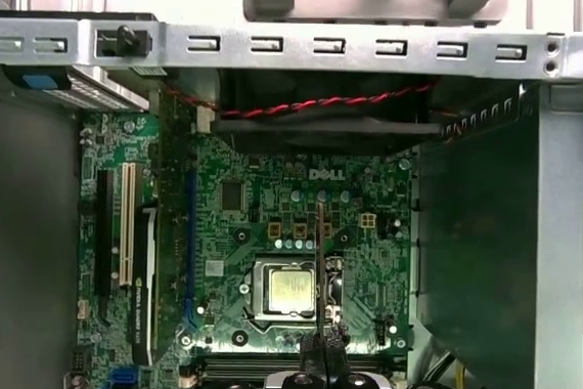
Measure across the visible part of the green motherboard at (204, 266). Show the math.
Physical size: about 24.2 cm
Opposite edges: (80, 264), (408, 270)
Size in pixels = sqrt((408 - 80)^2 + (270 - 264)^2) = 328 px
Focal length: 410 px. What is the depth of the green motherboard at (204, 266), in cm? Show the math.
Depth = focal length * physical size / size in pixels = 410 * 24.2 / 328 = 30.2 cm
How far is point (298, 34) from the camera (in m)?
0.142
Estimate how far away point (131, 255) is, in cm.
28.5
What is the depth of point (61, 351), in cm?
28.0
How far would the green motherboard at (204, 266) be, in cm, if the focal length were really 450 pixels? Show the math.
Depth = focal length * physical size / size in pixels = 450 * 24.2 / 328 = 33.2 cm
